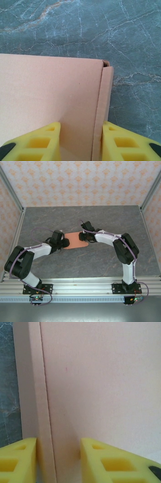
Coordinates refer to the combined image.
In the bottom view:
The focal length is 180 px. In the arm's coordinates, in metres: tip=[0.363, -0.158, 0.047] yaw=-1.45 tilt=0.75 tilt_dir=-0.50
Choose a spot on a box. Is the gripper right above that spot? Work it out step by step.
Box: at (113, 362)
Going straight down, the gripper lands at: (58, 446)
Gap right in the image ≈ 0.038 m
Gap up in the image ≈ 0.048 m
Image right, in the arm's axes = (cos(yaw), sin(yaw)) = (cos(-1.45), sin(-1.45)) = (0.121, -0.993)
Image up, in the arm's axes = (-sin(yaw), cos(yaw)) = (0.993, 0.121)
Move = gap right × image right + gap up × image up = 0.038 × (0.121, -0.993) + 0.048 × (0.993, 0.121) = (0.052, -0.032) m
New position = tip + move = (0.363, -0.158) + (0.052, -0.032) = (0.415, -0.190) m
Distance to move = √(0.052² + (-0.032)²) = 0.061 m
Lined up (within 0.02 m)? 0.061 ≥ 0.02, so no
